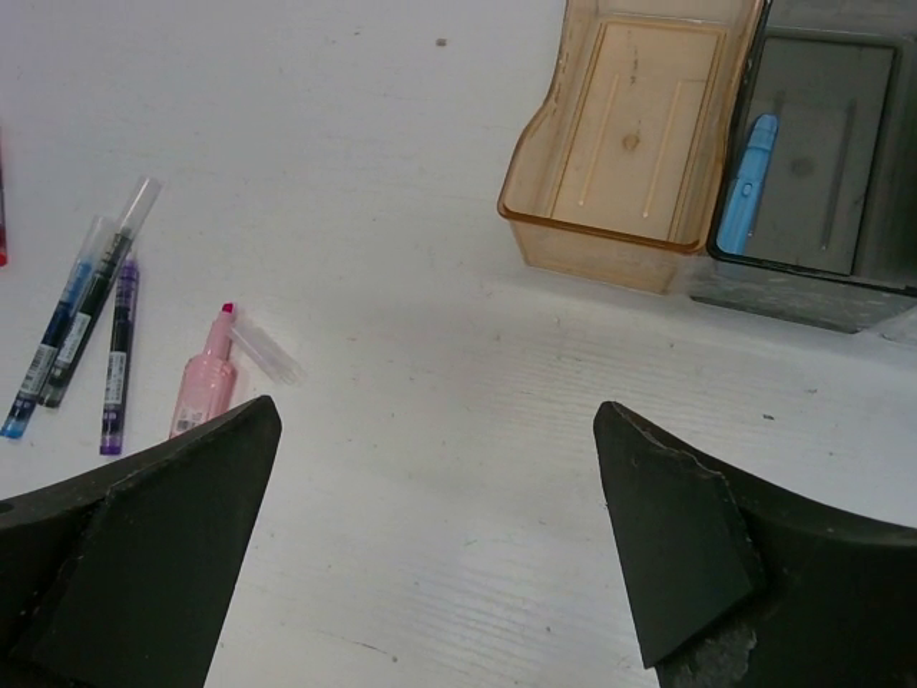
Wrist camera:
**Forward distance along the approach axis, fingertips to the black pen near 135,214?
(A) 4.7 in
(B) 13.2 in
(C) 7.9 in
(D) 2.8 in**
C

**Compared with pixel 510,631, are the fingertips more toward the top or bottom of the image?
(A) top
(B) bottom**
A

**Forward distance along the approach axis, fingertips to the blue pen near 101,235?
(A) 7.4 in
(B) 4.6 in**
A

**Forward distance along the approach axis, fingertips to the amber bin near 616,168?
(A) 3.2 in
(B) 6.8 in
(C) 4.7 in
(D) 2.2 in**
B

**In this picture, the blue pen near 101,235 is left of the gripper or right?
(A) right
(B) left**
B

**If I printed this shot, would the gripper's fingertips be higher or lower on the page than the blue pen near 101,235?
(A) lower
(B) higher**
A

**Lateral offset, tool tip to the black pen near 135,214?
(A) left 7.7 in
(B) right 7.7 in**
A

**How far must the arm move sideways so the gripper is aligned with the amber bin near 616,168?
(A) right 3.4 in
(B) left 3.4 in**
A

